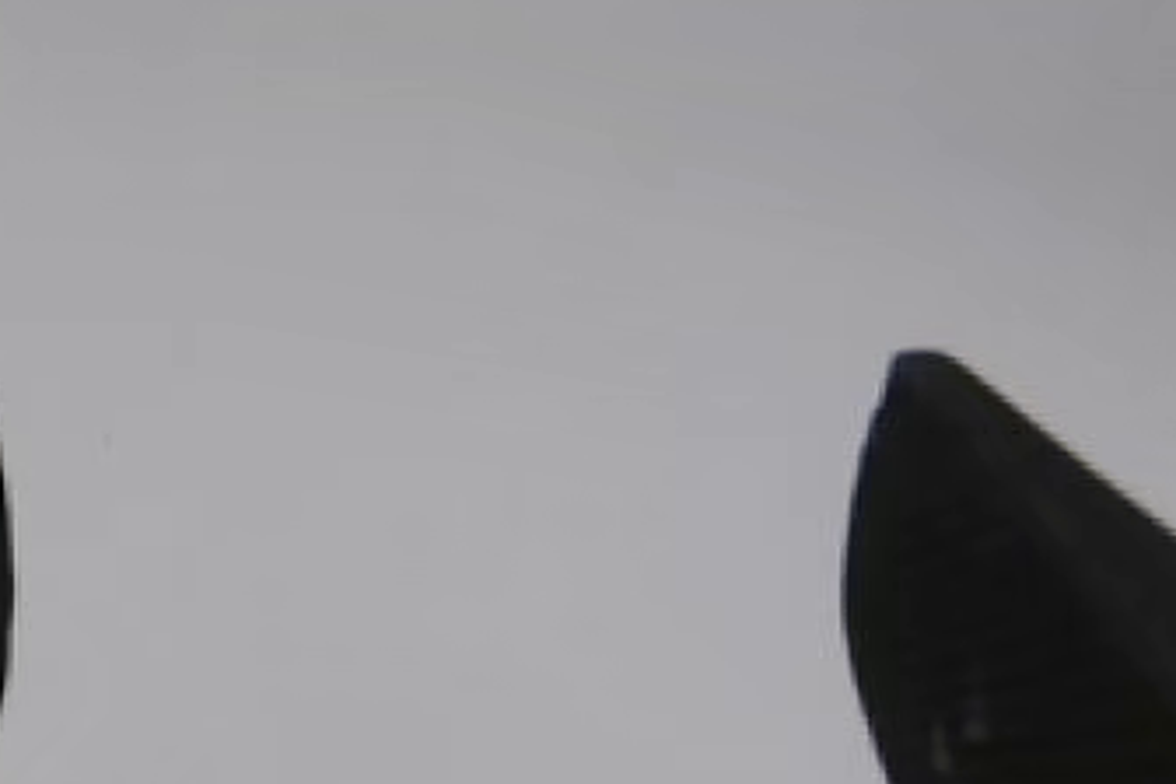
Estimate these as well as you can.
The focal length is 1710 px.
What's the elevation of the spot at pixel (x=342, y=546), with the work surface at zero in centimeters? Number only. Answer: 0.0
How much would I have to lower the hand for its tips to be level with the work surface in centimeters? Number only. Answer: 19.9
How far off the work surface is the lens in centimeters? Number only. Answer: 31.0
